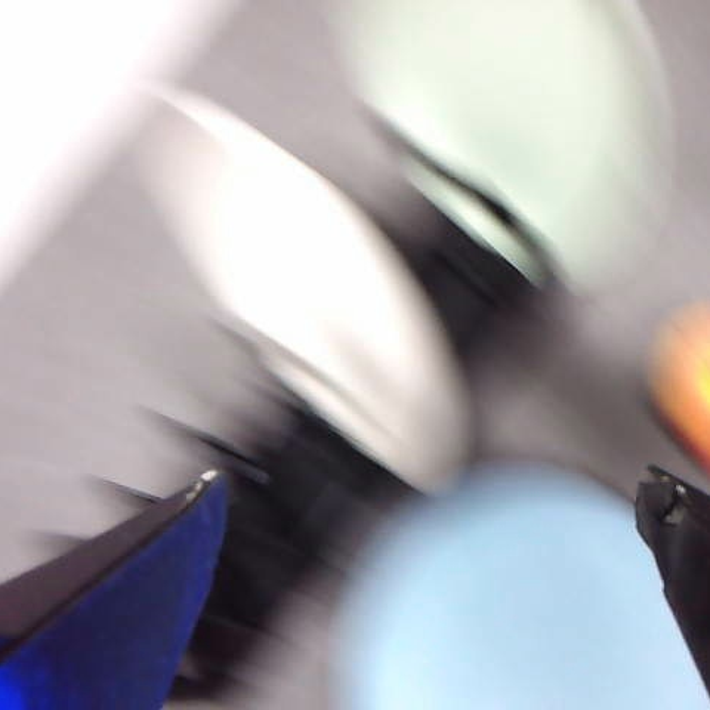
Q: To point the jaws dead-on at the blue plate @ (519, 599), how much should they move horizontally and vertically in the gripper's frame?
A. left 45 millimetres, then down 173 millimetres B. left 45 millimetres, then up 173 millimetres C. right 45 millimetres, then down 173 millimetres D. right 45 millimetres, then up 173 millimetres
A: C. right 45 millimetres, then down 173 millimetres
